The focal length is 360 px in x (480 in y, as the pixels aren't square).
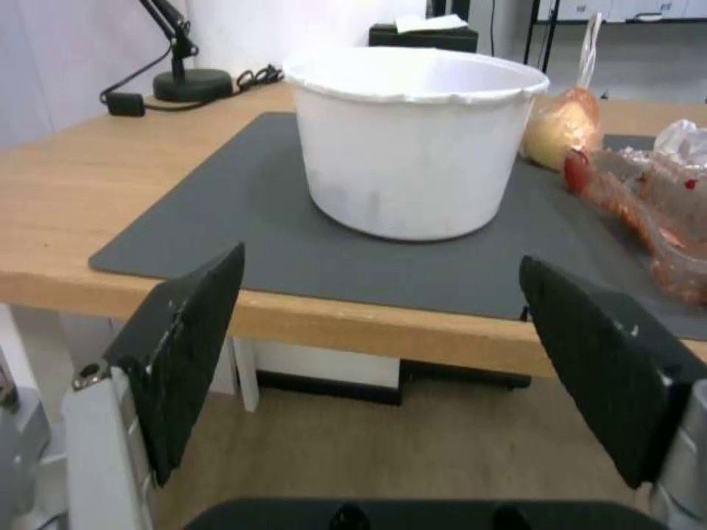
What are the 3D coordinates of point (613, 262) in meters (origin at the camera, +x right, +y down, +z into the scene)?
(0.204, -0.003, 0.278)

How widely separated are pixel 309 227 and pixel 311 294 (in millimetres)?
80

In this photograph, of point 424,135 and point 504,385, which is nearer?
point 424,135

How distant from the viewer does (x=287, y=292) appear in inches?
10.01

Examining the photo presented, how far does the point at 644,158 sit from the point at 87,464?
1.624ft

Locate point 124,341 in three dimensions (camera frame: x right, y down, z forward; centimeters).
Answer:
(-5.2, 1.3, 8.0)

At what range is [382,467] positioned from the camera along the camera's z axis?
1.039 m

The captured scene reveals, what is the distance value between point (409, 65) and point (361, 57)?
0.060 meters

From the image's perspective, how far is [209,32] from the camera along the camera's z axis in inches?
34.15

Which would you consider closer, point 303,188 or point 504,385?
point 303,188

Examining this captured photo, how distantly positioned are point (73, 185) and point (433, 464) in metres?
0.986

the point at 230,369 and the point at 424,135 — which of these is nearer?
the point at 424,135

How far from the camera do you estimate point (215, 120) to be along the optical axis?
0.566m

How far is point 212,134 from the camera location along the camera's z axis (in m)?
0.515

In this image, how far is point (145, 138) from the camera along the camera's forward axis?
1.640 ft

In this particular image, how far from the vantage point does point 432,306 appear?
9.56 inches

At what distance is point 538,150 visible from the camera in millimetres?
423

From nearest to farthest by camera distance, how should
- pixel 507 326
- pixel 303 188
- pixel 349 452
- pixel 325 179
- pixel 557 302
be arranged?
1. pixel 557 302
2. pixel 507 326
3. pixel 325 179
4. pixel 303 188
5. pixel 349 452

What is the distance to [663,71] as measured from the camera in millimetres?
2576

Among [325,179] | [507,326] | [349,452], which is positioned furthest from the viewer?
[349,452]

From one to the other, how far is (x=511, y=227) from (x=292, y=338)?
20.9 centimetres

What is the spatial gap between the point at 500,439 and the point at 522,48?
2.379 metres

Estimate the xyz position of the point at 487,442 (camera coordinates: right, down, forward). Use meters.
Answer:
(0.415, 0.403, 1.095)
